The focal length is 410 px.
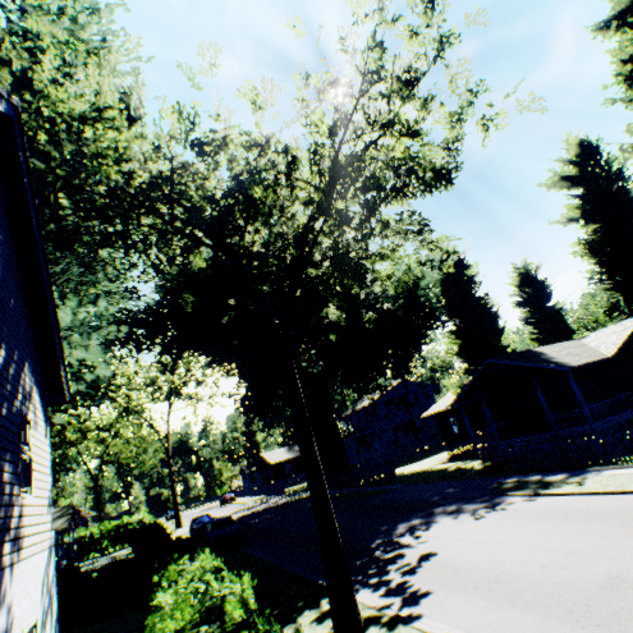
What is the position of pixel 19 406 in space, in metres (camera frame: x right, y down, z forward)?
(-5.35, 1.62, 7.98)

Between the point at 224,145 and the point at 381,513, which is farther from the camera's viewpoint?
the point at 381,513

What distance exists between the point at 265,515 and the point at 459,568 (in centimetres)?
2994

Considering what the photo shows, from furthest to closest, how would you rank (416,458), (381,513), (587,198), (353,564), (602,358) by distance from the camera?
(416,458) → (587,198) → (602,358) → (381,513) → (353,564)

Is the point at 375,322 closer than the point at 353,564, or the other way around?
the point at 353,564

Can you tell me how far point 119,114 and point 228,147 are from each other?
120 inches

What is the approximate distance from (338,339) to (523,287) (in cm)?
2380

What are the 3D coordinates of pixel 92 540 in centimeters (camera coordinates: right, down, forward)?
(-2478, 2509, 4882)

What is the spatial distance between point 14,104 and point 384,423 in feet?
173

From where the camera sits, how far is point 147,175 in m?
10.9

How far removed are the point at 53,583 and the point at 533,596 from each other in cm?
999

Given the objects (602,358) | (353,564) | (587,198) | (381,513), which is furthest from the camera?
(587,198)

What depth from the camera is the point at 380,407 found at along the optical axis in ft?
182

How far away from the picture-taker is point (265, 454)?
78.2m

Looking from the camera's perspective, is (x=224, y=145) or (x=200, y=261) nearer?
(x=224, y=145)

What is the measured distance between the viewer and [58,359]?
10394 mm

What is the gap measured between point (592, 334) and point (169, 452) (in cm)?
4935

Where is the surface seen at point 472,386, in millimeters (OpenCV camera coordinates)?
(12035, 5347, 30441)

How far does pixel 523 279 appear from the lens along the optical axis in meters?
43.3

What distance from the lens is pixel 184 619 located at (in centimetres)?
641

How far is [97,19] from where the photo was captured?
1359 centimetres

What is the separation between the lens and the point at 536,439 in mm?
25683

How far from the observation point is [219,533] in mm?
26016
